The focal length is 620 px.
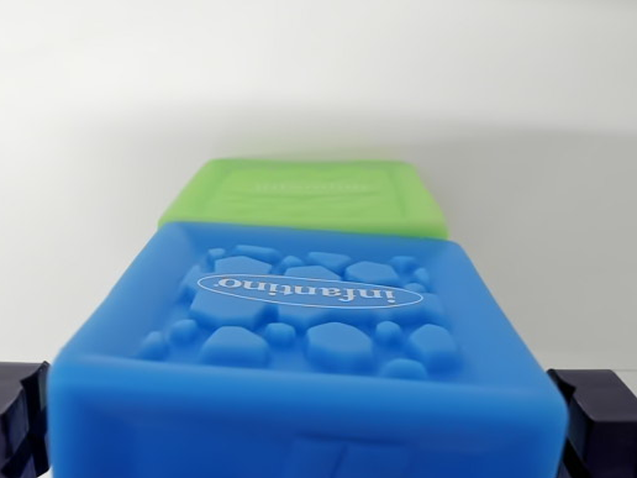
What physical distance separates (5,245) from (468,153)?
0.12m

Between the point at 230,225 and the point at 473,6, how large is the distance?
8.1cm

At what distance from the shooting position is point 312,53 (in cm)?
15.0

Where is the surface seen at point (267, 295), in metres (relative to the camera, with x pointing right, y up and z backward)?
(-0.007, -0.008, -0.086)

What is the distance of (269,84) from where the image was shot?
0.15 metres

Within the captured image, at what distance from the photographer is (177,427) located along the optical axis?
6.8cm

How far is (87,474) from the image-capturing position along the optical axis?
0.230ft

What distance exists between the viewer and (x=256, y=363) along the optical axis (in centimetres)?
7.3

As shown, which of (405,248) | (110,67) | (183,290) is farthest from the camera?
(110,67)

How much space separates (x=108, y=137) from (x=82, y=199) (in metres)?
0.02

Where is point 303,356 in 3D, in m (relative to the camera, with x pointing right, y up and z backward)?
(-0.002, -0.014, -0.076)

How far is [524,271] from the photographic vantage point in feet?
0.55

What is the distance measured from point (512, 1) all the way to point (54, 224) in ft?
0.41

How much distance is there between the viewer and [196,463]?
7.0 cm

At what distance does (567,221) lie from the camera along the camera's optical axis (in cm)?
16.3

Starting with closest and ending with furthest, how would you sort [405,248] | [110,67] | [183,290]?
[183,290] < [405,248] < [110,67]

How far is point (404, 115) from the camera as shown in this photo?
154 mm

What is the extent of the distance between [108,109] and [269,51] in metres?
0.04

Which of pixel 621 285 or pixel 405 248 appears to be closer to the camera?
pixel 405 248

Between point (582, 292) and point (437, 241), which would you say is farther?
point (582, 292)

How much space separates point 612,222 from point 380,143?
0.210 feet

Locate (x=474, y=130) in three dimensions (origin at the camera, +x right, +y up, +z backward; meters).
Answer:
(0.039, 0.027, -0.156)
